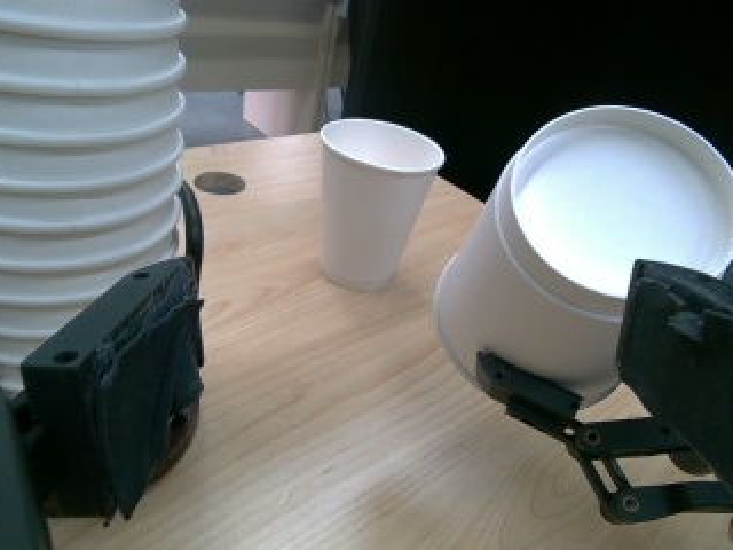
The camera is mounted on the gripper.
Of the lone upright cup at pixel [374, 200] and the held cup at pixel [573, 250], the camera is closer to the held cup.
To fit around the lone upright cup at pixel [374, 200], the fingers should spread 7.2 cm.
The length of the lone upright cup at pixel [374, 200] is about 12.5 cm.
